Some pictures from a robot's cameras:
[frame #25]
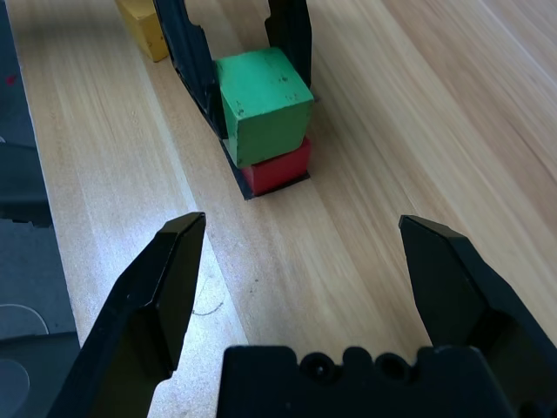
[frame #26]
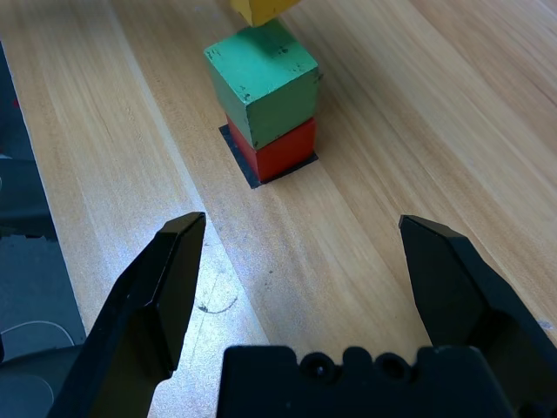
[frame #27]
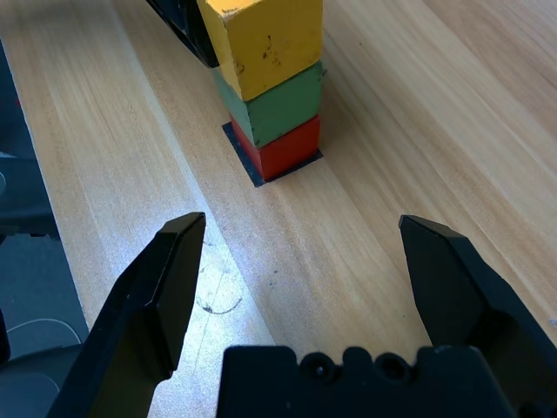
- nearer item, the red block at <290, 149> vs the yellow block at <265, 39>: The yellow block
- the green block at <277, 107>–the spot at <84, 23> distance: 22.5cm
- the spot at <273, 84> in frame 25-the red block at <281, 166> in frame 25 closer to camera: The spot at <273, 84> in frame 25
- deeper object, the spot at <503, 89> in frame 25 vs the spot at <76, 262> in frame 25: The spot at <503, 89> in frame 25
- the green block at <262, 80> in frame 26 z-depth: 15.8cm
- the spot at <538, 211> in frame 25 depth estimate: 23.9cm
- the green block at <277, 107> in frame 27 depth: 16.5cm
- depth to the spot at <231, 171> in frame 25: 24.5cm
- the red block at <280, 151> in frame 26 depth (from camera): 20.3cm
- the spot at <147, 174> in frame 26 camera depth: 23.1cm
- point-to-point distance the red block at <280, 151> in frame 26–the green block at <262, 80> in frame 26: 5.2cm
